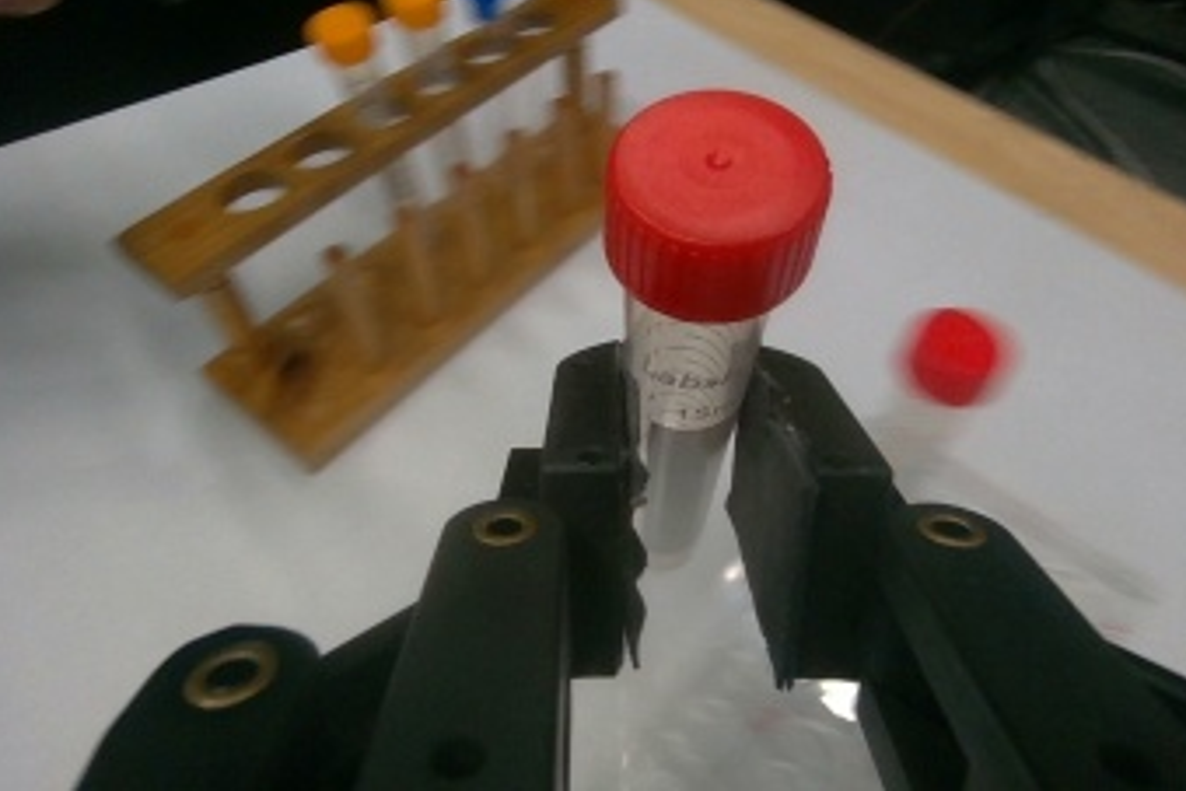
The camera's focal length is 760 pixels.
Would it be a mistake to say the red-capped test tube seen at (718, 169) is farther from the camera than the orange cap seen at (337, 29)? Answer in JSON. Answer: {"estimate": "yes"}
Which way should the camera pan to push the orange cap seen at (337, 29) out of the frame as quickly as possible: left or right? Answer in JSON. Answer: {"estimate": "right"}
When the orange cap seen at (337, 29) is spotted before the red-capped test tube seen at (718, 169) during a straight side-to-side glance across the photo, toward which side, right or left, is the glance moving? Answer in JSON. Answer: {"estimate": "right"}
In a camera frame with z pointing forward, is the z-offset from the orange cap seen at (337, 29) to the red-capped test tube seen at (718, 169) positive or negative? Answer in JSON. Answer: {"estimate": "negative"}
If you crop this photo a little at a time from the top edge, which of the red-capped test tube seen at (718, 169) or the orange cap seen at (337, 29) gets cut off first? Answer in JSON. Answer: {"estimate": "the orange cap"}
